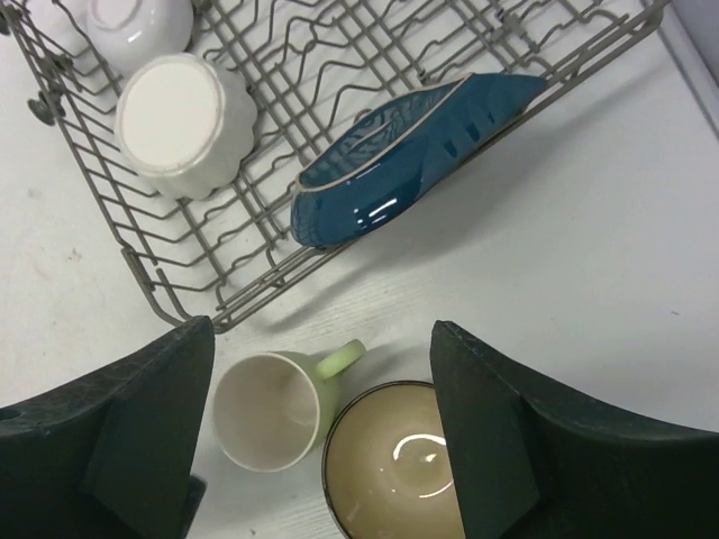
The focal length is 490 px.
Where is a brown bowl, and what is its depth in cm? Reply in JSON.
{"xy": [388, 474], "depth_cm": 39.1}
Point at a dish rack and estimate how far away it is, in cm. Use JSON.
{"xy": [328, 56], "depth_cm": 46.5}
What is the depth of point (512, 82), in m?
0.313
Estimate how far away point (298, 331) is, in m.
0.441
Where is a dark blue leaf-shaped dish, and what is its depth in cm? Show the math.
Location: (421, 134)
Edge pixels: (294, 236), (494, 74)
Size in pixels = √((494 - 294)² + (236 - 74)²) = 257 px
Actual size ≈ 17.5 cm
Distance = focal length × actual size / size in pixels = 490 × 17.5 / 257 = 33.4 cm
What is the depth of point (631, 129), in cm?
38.7
